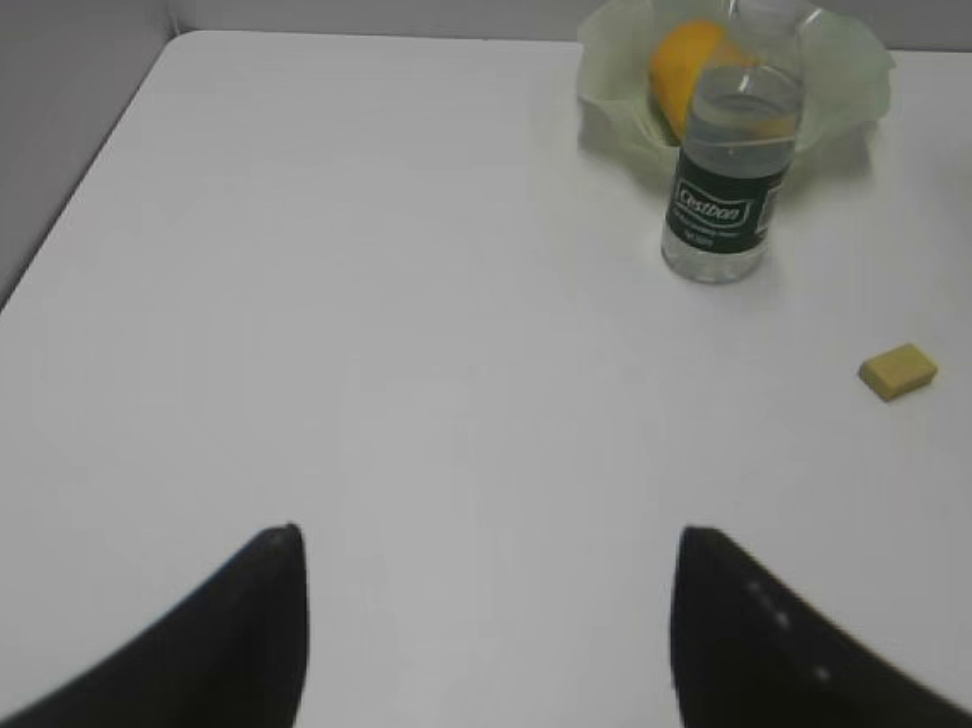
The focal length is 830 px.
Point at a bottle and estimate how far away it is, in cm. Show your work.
Pixel: (749, 91)
Endpoints: (687, 119), (794, 142)
Size in the image = √((794 - 687)² + (142 - 119)²) = 109 px
True size ≈ 5.5 cm
Distance from the camera = focal length × true size / size in the image = 830 × 5.5 / 109 = 41.9 cm
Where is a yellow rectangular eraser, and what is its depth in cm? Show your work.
Pixel: (904, 368)
Endpoints: (868, 385), (928, 357)
Size in the image = √((928 - 868)² + (385 - 357)²) = 66 px
True size ≈ 3.4 cm
Distance from the camera = focal length × true size / size in the image = 830 × 3.4 / 66 = 42.8 cm
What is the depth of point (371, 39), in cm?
68.8
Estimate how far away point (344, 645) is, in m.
0.352
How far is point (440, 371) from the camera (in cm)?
45.1
